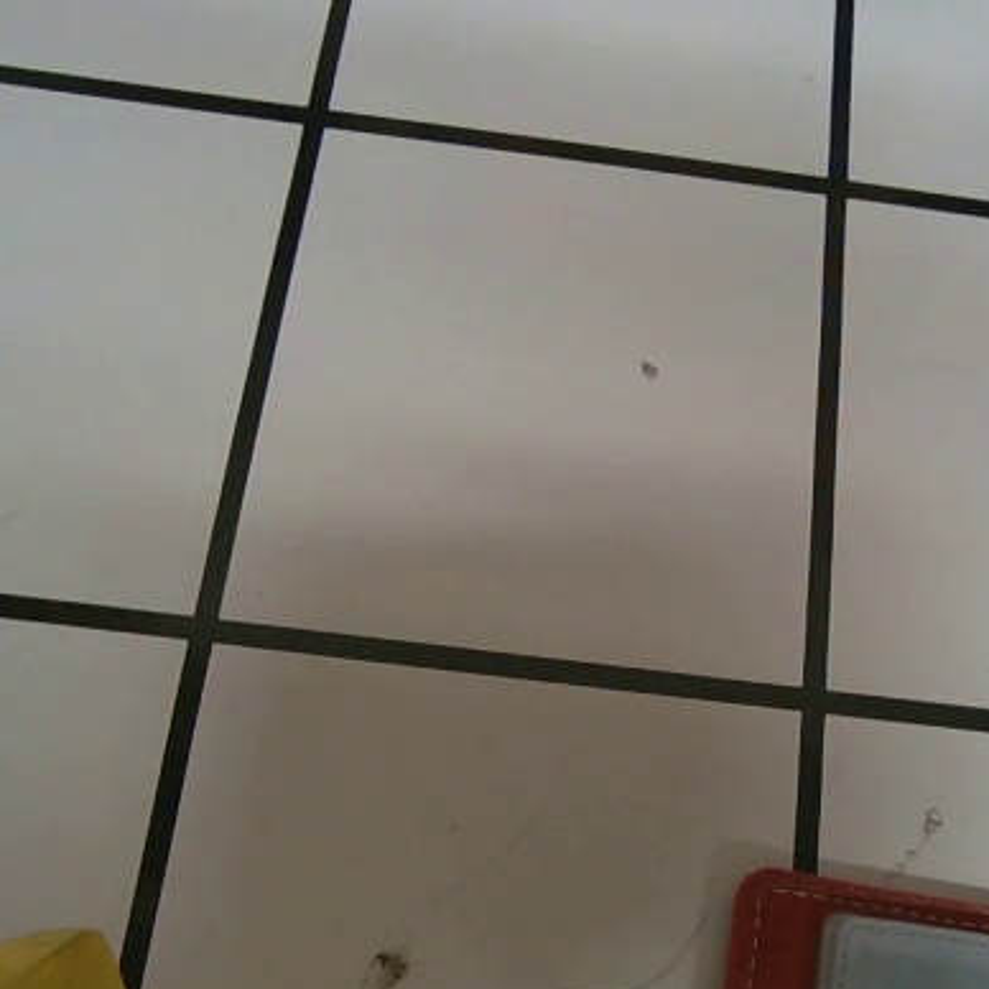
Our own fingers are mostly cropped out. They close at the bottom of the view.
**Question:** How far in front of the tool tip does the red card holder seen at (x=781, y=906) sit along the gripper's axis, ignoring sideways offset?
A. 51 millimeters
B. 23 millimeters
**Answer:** A. 51 millimeters

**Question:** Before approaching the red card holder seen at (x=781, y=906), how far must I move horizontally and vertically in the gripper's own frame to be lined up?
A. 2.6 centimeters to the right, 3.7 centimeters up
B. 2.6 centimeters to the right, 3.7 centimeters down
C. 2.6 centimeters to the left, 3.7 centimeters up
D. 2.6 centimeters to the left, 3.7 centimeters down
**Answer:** B. 2.6 centimeters to the right, 3.7 centimeters down

